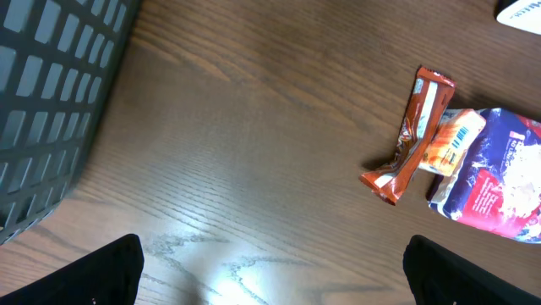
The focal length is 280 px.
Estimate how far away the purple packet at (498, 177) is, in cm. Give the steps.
True span ≈ 13.2 cm
Edges: (481, 229), (519, 116)
Apparent span = √((519 - 481)² + (229 - 116)²) = 119 px
Distance from the camera = focal length × true span / apparent span = 280 × 13.2 / 119 = 31.1 cm
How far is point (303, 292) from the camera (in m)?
0.36
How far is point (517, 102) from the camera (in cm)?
35.4
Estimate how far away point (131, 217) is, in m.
0.34
